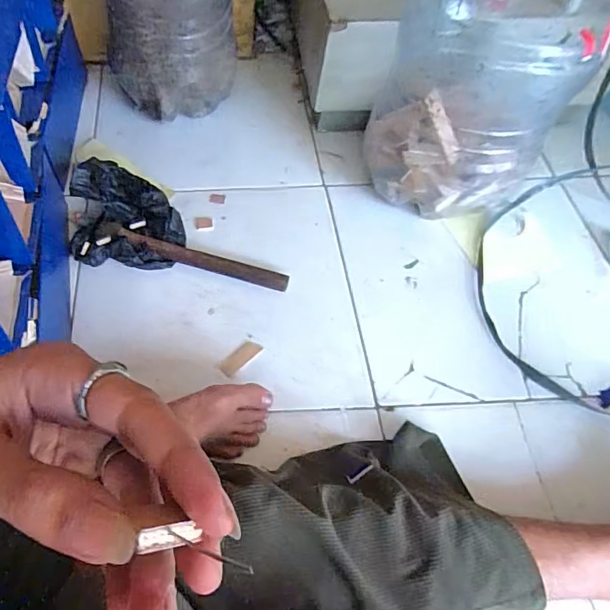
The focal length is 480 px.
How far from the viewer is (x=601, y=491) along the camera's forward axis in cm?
60.8

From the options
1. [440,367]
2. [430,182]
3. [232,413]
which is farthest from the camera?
[430,182]

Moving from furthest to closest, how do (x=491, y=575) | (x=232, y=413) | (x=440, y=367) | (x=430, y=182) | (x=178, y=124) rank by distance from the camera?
(x=178, y=124) → (x=430, y=182) → (x=440, y=367) → (x=232, y=413) → (x=491, y=575)

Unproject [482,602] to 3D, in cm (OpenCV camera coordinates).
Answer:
(15.6, 27.7, 47.4)

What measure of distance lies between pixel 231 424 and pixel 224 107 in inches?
23.42

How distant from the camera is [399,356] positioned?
0.680 m

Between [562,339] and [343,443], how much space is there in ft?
1.126

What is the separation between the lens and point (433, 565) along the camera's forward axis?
46.8 centimetres

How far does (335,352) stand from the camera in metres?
0.664

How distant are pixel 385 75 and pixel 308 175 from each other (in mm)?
192

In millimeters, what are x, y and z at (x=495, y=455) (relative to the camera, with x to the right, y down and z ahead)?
(217, 184, 625)

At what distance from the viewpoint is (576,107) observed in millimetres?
958

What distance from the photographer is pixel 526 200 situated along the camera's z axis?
859mm

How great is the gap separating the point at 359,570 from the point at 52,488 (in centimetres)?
38.1

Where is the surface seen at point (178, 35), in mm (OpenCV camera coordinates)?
(-190, -389, 695)

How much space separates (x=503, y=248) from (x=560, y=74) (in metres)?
0.250

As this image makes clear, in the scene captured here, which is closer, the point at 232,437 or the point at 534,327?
the point at 232,437

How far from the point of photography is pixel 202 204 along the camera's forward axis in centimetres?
79.2

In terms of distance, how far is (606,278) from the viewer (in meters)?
0.803

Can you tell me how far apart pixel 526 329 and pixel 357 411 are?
10.81 inches

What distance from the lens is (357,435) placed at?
1.982 feet

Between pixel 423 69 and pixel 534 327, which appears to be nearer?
pixel 534 327

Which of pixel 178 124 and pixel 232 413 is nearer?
pixel 232 413
